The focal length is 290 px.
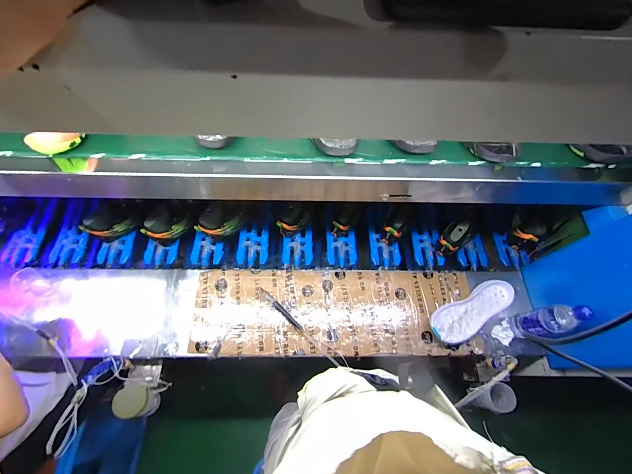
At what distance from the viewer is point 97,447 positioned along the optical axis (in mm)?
1050

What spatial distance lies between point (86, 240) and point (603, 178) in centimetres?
144.1

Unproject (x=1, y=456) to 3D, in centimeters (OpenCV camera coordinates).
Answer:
(-78.6, 54.9, 73.3)

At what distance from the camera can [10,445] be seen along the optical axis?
75.2cm

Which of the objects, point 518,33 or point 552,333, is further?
point 552,333

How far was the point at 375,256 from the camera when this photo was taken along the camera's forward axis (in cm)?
97.7

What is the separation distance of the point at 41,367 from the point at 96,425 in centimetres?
35.3

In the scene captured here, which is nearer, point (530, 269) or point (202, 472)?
point (530, 269)

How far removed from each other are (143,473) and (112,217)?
3.703 feet

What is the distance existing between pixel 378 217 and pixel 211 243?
577 mm

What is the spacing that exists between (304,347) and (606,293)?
0.840 m

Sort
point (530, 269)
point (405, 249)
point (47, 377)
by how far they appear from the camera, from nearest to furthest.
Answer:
point (47, 377), point (530, 269), point (405, 249)

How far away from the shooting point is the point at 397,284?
0.886 m

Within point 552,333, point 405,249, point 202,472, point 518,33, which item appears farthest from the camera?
point 202,472

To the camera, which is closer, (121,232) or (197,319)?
(197,319)

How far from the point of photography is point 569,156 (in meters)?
0.598

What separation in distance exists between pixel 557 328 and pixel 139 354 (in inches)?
42.03

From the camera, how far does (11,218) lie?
3.133ft

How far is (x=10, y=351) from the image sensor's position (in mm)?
791

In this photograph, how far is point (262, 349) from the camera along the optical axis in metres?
0.790

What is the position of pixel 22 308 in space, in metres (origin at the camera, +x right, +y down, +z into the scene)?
(-0.830, 0.203, 0.829)

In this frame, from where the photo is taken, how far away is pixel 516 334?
835mm

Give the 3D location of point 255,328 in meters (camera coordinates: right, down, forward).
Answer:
(-0.167, 0.252, 0.811)
